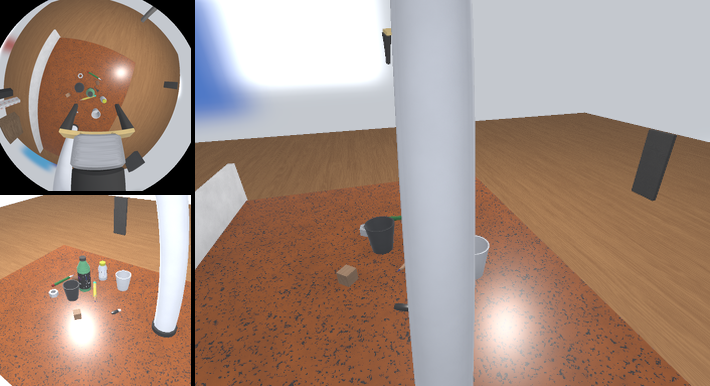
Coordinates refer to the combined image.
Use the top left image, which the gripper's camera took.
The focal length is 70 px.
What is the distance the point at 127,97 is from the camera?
4.258ft

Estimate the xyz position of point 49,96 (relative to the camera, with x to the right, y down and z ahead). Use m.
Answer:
(-0.445, 0.008, 0.536)

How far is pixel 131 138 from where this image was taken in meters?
1.547

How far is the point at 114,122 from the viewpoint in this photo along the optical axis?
1380mm

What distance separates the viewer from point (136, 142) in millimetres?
1616

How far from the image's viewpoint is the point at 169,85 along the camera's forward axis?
1115 mm

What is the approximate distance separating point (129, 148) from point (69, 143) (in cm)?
255.7

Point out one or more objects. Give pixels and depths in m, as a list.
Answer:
- key (97,90): 0.554 m
- marker (87,98): 0.547 m
- cup (79,87): 0.539 m
- block (97,83): 0.532 m
- bottle (90,92): 0.386 m

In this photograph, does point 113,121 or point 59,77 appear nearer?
point 59,77

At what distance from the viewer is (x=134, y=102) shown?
1.331 m

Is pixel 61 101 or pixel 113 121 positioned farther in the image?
pixel 113 121

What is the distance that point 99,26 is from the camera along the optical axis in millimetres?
971

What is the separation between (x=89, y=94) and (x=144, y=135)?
2.576 m

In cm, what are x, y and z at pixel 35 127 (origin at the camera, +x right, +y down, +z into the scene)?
(-74.4, 39.6, 49.9)

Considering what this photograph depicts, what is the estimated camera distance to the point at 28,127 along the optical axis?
1.282 meters

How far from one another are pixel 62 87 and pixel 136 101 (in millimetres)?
1478

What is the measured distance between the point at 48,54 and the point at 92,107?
674mm

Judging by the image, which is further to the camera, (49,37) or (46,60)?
(46,60)
